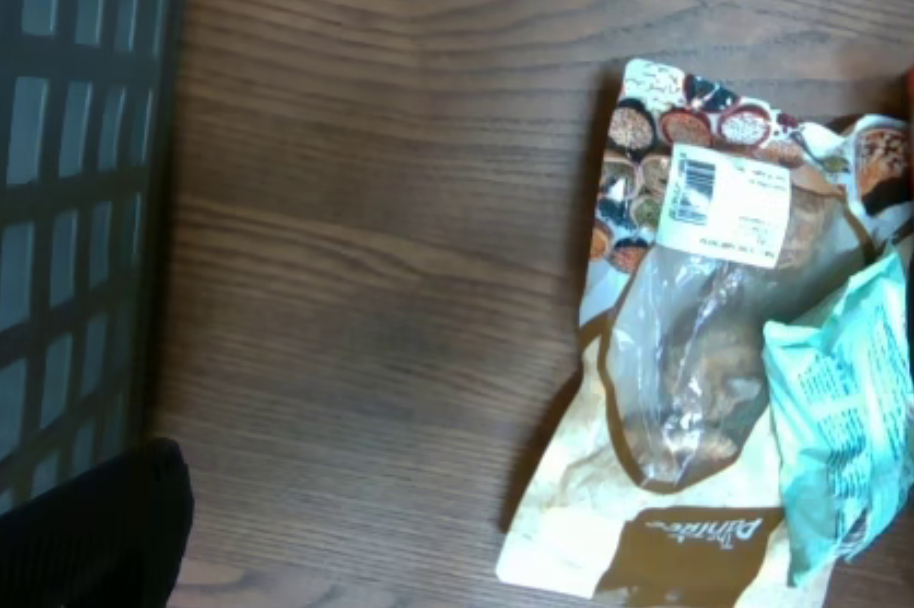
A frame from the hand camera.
| left/right shift for the packet at (845, 405) | Right 4.4 inches |
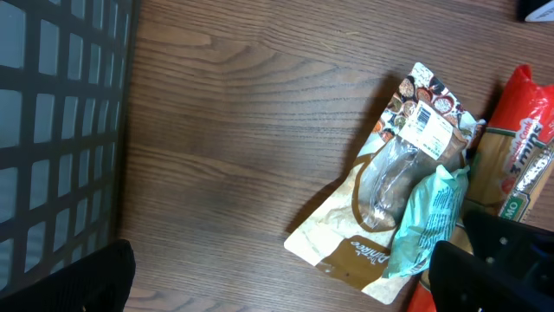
| left/right shift for the packet at (341, 239) | Right 2.6 inches |
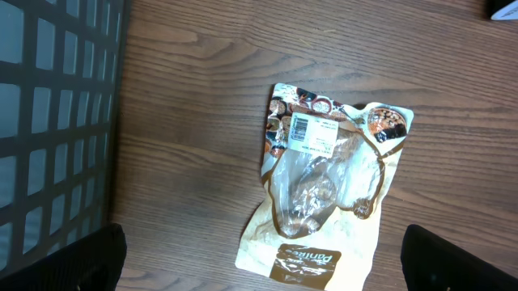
| left/right shift for the white barcode label at (313, 130) | Right 2.2 inches |
